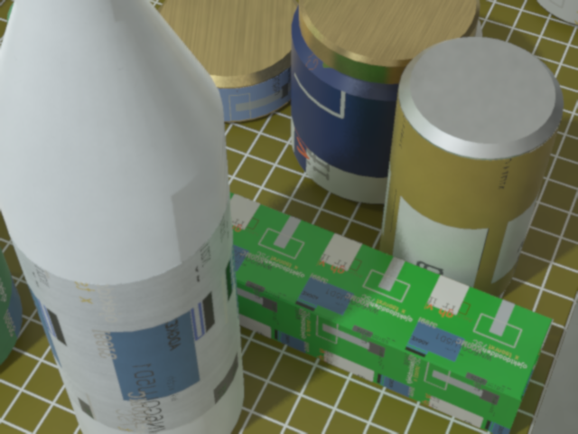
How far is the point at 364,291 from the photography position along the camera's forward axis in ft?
1.545

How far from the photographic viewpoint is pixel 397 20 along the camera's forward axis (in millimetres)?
480

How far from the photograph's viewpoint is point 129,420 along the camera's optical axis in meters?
0.422

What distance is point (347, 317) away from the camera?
0.463 meters

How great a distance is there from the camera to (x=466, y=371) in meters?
0.448

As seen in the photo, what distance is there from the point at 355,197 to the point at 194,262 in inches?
7.84

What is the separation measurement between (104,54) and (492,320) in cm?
23.8

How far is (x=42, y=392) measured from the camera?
1.592ft

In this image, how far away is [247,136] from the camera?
0.574m

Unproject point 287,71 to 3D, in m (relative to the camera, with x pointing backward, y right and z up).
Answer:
(-0.564, -0.001, 0.076)

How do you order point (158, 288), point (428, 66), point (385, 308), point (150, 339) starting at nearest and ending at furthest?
point (158, 288), point (150, 339), point (428, 66), point (385, 308)

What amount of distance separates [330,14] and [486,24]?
0.565ft

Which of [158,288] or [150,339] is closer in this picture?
[158,288]

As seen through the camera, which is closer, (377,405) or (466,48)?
(466,48)

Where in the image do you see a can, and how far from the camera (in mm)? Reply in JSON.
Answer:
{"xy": [469, 158], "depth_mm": 415}

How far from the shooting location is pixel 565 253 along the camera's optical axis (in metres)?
0.530

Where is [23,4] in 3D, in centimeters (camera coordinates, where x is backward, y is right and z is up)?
(-28.2, -7.0, 5.6)

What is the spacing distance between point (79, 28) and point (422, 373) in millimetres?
241
